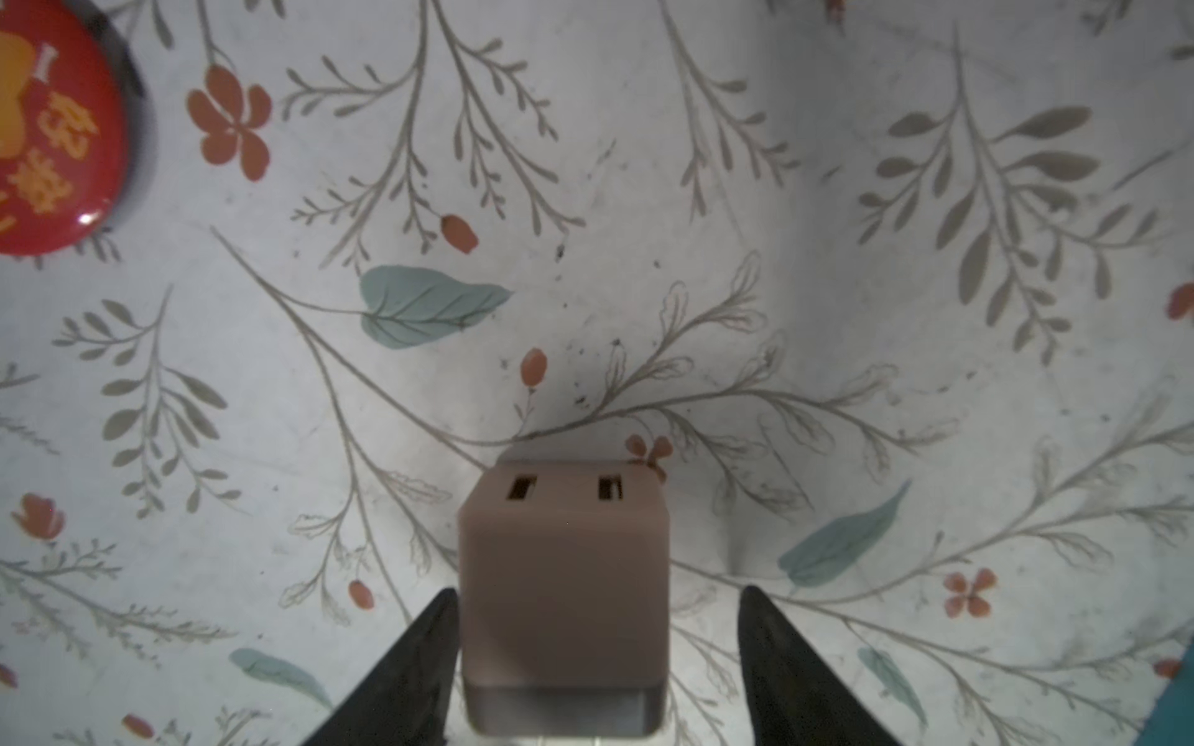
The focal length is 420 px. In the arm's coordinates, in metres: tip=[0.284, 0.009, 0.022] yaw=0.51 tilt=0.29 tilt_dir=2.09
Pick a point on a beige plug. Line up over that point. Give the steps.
Beige plug: pixel (561, 526)
Going straight down, the gripper lands at: (594, 615)
Error right in the image ≈ -0.005 m
Error up in the image ≈ 0.027 m
Image right, in the arm's axes = (cos(yaw), sin(yaw)) = (cos(0.51), sin(0.51)) = (0.873, 0.488)
Image up, in the arm's axes = (-sin(yaw), cos(yaw)) = (-0.488, 0.873)
Move = error right × image right + error up × image up = -0.005 × (0.873, 0.488) + 0.027 × (-0.488, 0.873) = (-0.018, 0.021) m
Target = tip + move = (0.284, 0.009) + (-0.018, 0.021) = (0.266, 0.030) m
Distance to move = √((-0.018)² + 0.021²) = 0.028 m
Already lined up (within 0.02 m)? 0.028 ≥ 0.02, so no
